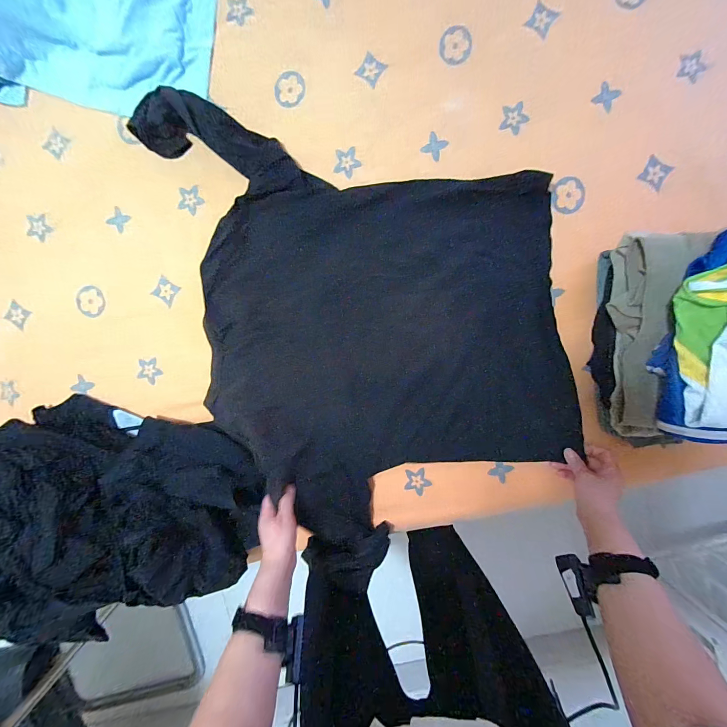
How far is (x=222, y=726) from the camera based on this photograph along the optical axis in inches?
11.87

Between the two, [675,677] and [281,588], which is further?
[281,588]

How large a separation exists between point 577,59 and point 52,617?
4.264 ft

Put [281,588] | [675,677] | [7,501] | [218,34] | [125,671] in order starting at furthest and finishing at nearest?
[125,671] → [218,34] → [7,501] → [281,588] → [675,677]

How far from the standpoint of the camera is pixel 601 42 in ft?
1.706

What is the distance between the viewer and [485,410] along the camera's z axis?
0.579 meters

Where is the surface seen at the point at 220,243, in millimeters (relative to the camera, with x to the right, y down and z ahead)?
(-247, -206, 533)

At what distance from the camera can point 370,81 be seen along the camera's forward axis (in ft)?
1.772

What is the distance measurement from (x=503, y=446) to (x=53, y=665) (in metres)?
1.147

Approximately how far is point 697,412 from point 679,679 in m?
0.278

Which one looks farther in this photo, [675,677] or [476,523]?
[476,523]

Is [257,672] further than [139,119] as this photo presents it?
No

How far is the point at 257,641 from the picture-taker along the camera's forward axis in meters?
0.368

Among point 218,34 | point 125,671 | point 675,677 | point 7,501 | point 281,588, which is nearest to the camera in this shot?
point 675,677

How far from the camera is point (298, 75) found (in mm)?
547

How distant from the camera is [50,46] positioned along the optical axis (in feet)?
1.737

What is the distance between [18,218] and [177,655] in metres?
1.771

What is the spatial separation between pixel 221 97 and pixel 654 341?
802 mm

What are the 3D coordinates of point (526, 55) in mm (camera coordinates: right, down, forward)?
(276, -521, 523)

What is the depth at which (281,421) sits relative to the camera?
0.555 meters

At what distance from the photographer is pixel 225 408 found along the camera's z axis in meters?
0.563

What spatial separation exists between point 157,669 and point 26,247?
1712 mm

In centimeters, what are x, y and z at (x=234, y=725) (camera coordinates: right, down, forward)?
(-13.0, 36.3, 30.7)
